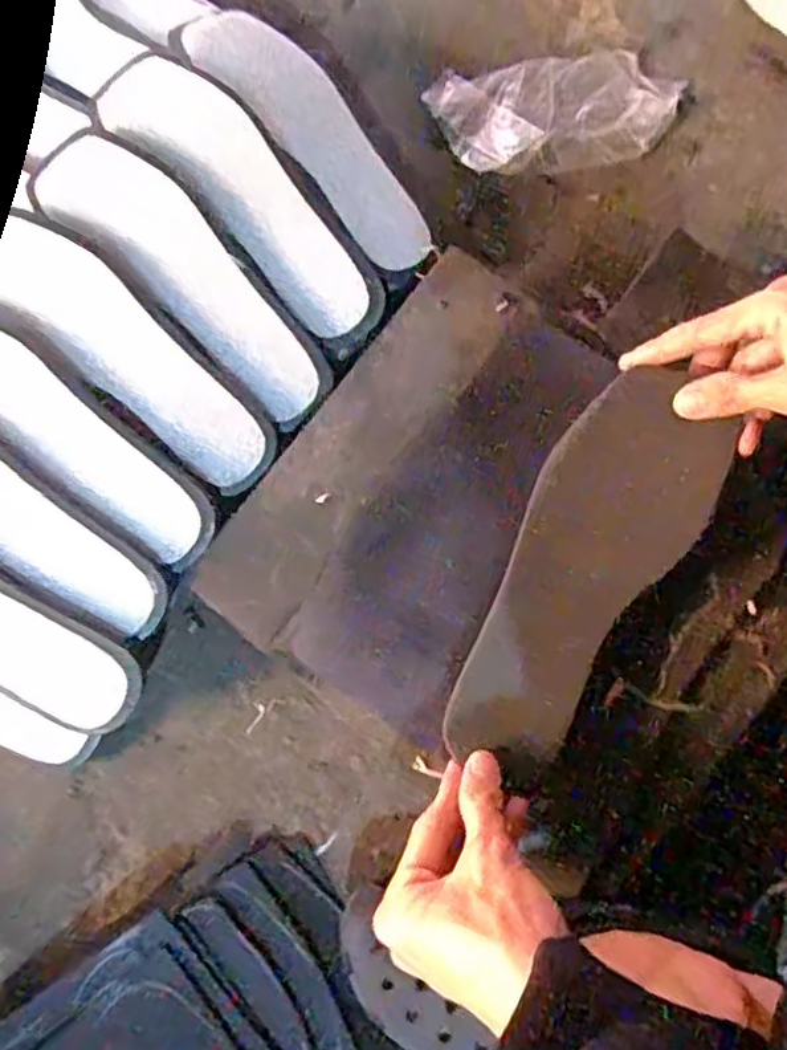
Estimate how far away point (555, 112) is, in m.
0.613
